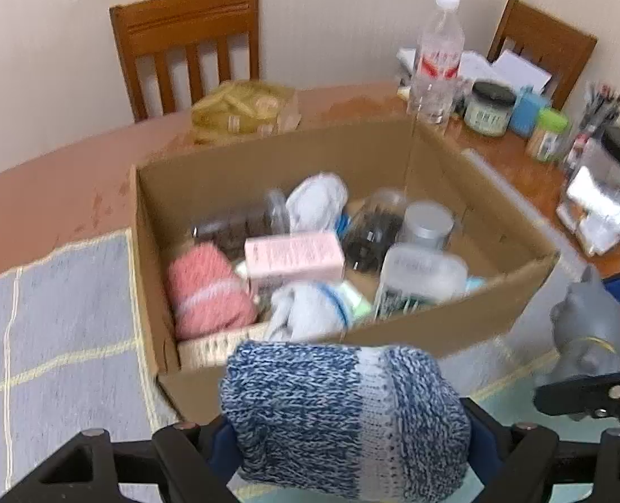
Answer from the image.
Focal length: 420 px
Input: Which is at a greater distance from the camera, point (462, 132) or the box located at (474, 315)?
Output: point (462, 132)
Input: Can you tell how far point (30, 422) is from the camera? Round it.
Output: 28 centimeters
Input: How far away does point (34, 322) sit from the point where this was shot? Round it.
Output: 35 centimeters
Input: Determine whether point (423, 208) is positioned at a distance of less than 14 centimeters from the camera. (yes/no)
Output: no
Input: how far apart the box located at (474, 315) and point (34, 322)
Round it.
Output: 41 centimeters
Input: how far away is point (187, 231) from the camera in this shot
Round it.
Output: 41 centimeters
